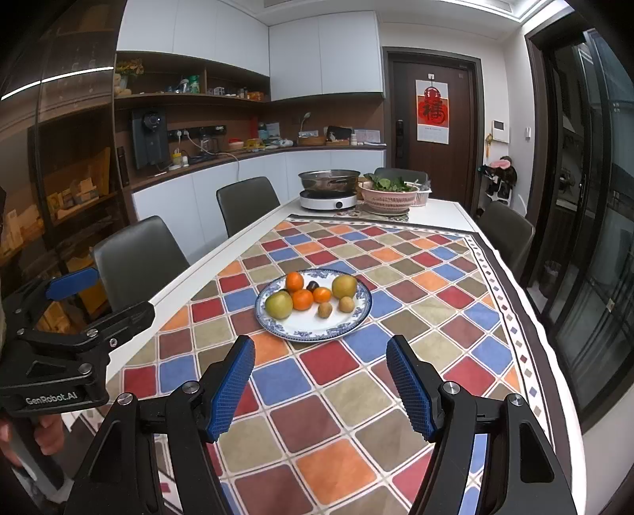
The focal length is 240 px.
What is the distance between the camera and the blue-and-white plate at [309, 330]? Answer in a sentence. In this image, the depth of the blue-and-white plate at [309, 330] is roughly 392 mm.
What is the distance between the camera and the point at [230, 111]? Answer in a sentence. In this image, the depth of the point at [230, 111] is roughly 1726 mm.
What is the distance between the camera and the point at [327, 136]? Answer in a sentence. In this image, the depth of the point at [327, 136] is roughly 2029 mm.
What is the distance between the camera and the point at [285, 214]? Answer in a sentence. In this image, the depth of the point at [285, 214] is roughly 966 mm.
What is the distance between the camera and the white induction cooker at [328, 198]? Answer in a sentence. In this image, the depth of the white induction cooker at [328, 198] is roughly 933 mm.
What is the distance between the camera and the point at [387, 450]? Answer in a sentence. In this image, the depth of the point at [387, 450] is roughly 216 mm.
